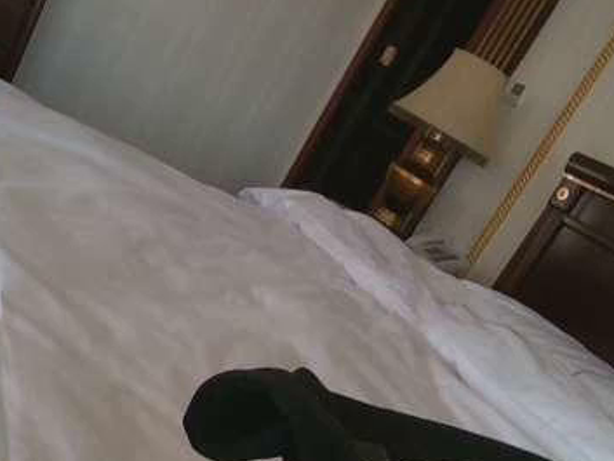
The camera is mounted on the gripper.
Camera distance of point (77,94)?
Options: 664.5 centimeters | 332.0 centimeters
332.0 centimeters

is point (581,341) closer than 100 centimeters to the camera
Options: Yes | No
No

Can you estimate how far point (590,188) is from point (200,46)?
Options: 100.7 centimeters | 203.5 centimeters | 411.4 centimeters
203.5 centimeters

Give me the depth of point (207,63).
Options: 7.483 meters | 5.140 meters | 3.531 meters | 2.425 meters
3.531 meters

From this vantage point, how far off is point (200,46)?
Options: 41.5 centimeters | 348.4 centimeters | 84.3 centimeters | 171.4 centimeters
348.4 centimeters

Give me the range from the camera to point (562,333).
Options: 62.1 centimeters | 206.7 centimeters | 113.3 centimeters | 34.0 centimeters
206.7 centimeters

